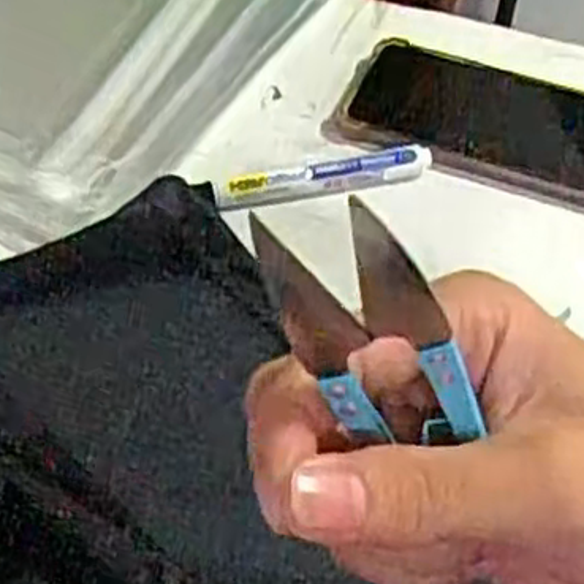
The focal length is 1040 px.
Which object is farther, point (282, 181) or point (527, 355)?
point (282, 181)

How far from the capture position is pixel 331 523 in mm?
187

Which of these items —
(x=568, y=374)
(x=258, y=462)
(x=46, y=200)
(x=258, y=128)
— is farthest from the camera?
(x=258, y=128)

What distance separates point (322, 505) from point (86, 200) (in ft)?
1.19

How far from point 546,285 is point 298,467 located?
34.4 cm

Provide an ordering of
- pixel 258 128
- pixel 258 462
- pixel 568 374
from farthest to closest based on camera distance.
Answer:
pixel 258 128 > pixel 568 374 > pixel 258 462

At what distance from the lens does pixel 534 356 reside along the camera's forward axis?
0.23 metres

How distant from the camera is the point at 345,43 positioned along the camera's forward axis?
61.7 centimetres

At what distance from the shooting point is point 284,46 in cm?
60.3

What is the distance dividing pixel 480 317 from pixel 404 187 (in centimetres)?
31.7

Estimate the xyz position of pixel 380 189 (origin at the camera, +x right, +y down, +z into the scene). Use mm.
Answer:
(45, -53, 542)

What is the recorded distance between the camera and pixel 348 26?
2.036 ft

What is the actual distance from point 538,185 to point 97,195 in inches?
8.85

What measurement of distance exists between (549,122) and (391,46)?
0.10 m

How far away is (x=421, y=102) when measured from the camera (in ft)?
1.87

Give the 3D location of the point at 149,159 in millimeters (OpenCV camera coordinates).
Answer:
(-75, -70, 543)

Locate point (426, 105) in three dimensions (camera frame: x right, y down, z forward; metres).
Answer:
(0.071, -0.100, 0.568)

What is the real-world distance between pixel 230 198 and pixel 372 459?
1.123 feet

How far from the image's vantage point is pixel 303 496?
18.7 centimetres

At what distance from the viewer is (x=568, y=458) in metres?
0.20

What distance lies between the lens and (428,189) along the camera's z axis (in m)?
0.54

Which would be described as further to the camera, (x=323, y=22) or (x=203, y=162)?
(x=323, y=22)

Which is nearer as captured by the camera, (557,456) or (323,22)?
(557,456)
